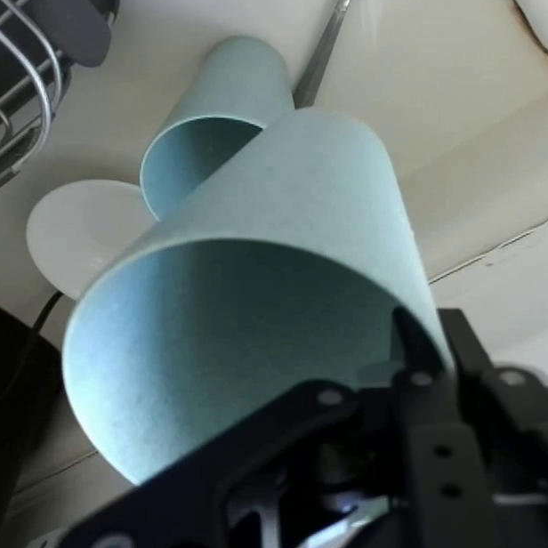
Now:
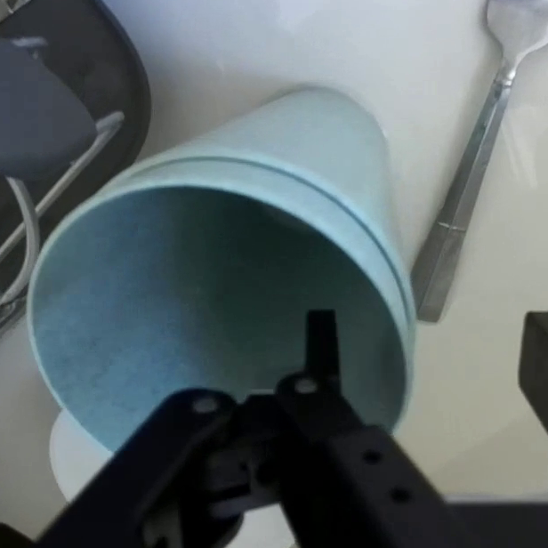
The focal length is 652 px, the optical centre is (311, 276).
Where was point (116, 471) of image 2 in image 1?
on the gripper
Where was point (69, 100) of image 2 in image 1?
[97, 14]
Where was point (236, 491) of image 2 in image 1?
on the gripper
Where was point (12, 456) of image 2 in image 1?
out of view
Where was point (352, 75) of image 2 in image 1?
out of view
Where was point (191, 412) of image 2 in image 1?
on the gripper
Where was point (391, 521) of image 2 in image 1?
on the gripper
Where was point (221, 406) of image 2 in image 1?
on the gripper
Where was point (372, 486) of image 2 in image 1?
on the gripper
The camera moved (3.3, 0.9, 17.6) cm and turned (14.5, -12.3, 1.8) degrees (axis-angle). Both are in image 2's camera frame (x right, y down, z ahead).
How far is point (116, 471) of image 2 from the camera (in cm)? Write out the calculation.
Match in image 1: it moves with the camera, so can't triangulate
Depth ≈ 9.9 cm
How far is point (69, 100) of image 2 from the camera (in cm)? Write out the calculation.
Match in image 1: (97, 14)
Lens distortion: small
With the camera's turn undone = (97, 14) rotated by (-14.5, 12.3, -1.8) degrees = (248, 203)
Disparity in x = 248 − 69 = 179 px
Pixels from centre = 248 − 311 = -63 px
Depth = (focal length × move right − pixels from centre × move ahead) ÷ disparity = (652 × 3.3 − (-63) × 17.6) ÷ 179 = (2151.6 − (-1108.8)) ÷ 179 = 3260.4 ÷ 179 = 18.2 cm
